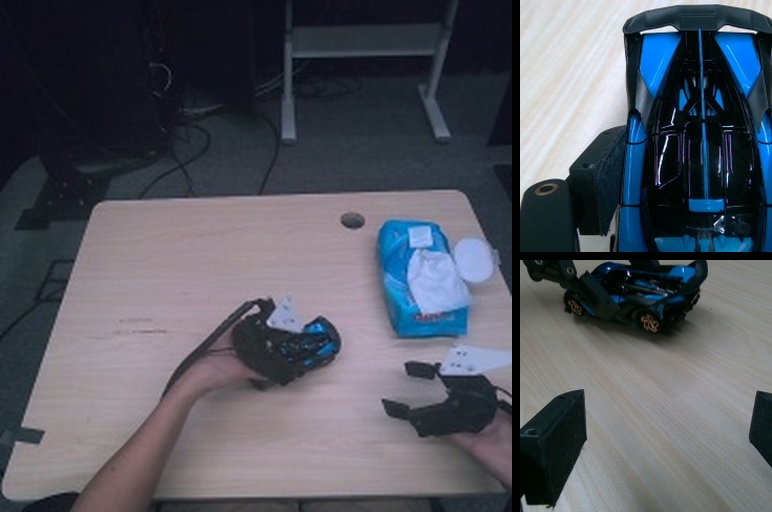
- Which is closer to the camera if you compare the spot at (553,99) and the spot at (720,189)?
- the spot at (720,189)
- What's the depth to the toy car at (701,157)?
- 7.8 centimetres
- From where this photo was taken, how far away is the spot at (725,183)?
- 7.6 centimetres
